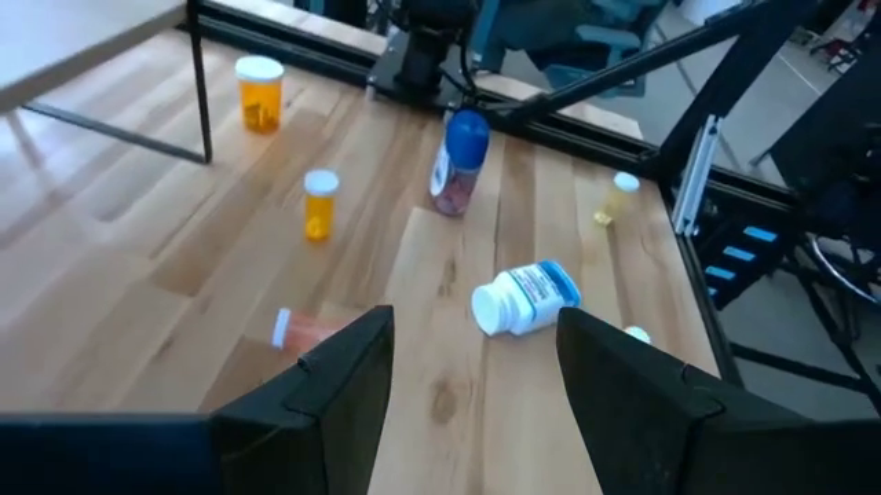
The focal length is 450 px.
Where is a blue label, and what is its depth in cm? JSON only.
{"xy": [523, 297], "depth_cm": 36.3}
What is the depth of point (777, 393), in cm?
170.9
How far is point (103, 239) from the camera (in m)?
0.34
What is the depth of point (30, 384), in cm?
26.5
